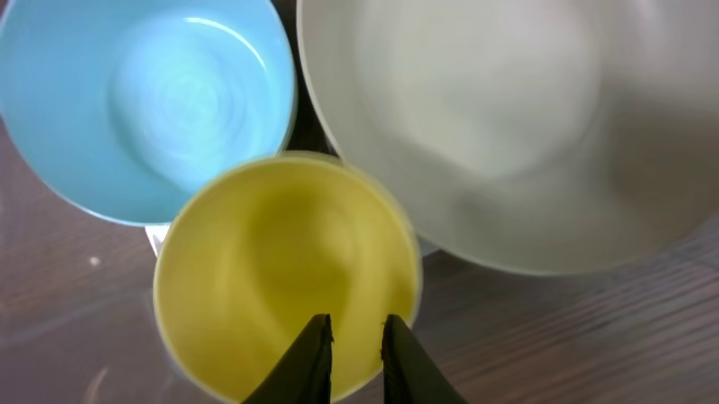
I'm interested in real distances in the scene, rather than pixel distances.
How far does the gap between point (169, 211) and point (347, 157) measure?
0.088m

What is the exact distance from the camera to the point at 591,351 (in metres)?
0.236

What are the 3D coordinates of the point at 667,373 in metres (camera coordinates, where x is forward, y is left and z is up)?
(0.239, -0.204, -0.113)

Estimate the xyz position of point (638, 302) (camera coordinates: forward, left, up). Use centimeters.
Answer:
(23.5, -18.1, -6.5)

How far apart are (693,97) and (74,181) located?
27.6 cm

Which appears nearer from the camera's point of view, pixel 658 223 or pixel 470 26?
pixel 658 223

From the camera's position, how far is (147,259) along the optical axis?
22.1 centimetres

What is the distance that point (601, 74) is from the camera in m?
0.185

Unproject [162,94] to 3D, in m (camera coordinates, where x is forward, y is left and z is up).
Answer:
(0.189, 0.103, 0.056)

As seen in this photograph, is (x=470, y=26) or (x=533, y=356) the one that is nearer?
(x=470, y=26)

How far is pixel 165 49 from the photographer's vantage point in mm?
186

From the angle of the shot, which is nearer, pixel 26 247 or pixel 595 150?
pixel 595 150

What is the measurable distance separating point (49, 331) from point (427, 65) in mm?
270

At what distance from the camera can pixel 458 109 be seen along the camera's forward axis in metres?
0.182

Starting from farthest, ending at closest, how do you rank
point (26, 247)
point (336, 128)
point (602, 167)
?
point (26, 247) → point (602, 167) → point (336, 128)

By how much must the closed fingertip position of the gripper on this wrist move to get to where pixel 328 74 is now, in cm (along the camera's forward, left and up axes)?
(5.4, 1.2, 8.6)

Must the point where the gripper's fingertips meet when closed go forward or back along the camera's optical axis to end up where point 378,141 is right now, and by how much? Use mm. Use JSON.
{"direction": "forward", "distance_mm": 68}

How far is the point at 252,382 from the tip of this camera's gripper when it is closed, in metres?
0.042

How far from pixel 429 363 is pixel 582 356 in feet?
0.737

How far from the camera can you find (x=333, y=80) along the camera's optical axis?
0.152 metres

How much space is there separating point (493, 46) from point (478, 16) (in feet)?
0.055

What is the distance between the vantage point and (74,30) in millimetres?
160

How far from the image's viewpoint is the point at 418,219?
5.77 inches

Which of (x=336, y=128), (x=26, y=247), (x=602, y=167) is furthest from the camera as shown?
(x=26, y=247)

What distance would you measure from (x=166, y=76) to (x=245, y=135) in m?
0.050

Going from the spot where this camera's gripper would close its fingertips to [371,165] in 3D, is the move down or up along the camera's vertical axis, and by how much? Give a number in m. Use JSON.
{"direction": "up", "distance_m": 0.049}

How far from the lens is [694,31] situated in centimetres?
16.4
